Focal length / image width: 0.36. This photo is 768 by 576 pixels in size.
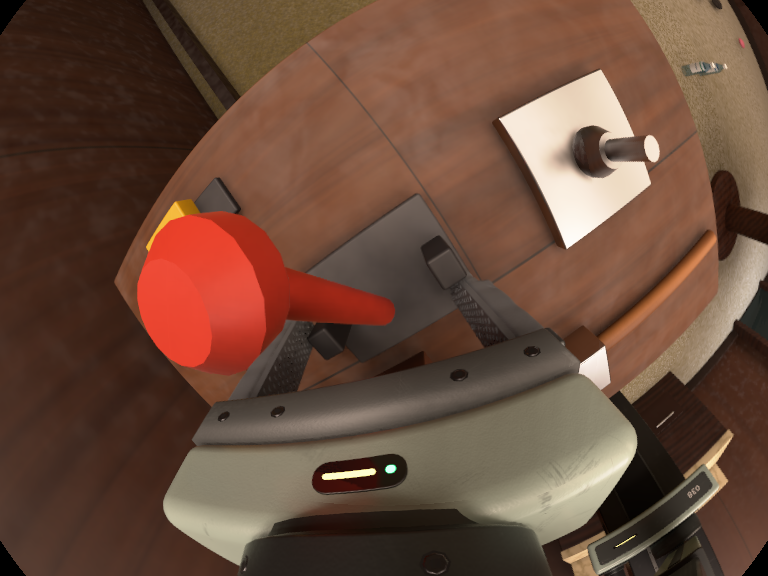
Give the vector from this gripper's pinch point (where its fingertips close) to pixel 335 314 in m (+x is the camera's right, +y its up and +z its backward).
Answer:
(-0.014, 0.001, 0.088)

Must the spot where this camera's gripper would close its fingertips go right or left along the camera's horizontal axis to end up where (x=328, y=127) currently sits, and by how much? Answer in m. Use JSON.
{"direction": "left", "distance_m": 0.036}

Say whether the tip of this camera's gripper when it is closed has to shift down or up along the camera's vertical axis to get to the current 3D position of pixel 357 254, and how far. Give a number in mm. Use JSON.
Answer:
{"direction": "up", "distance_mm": 33}

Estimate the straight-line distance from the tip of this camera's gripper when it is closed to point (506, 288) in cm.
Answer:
10.4

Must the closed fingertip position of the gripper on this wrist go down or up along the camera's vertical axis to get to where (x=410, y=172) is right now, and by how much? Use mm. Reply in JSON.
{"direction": "up", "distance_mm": 90}

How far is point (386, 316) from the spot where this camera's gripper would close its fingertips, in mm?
44

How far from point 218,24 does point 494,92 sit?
54.25 inches

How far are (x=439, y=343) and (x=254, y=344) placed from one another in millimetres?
196

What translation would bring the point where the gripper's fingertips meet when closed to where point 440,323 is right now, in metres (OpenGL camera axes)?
(0.049, -0.019, -0.035)

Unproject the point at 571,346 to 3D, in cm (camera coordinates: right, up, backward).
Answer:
(16.9, -5.3, -20.6)

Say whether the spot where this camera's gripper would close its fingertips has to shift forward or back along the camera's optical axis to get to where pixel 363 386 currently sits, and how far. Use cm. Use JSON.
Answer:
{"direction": "back", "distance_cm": 11.4}

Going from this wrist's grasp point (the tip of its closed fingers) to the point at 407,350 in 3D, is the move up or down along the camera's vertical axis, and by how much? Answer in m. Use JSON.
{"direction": "down", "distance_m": 0.043}

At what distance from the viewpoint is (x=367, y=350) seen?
0.700 ft

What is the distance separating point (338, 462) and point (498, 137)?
208mm

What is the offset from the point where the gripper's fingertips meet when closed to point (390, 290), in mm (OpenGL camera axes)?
(8, 8, -9)

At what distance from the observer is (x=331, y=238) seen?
7.89 inches

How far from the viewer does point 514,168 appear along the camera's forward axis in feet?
0.571

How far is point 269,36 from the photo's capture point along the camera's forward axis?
27.49 inches

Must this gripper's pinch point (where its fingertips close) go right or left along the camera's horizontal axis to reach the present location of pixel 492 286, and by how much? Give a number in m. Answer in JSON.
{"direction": "right", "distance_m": 0.058}

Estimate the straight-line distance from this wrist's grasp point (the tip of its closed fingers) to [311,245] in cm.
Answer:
6.9
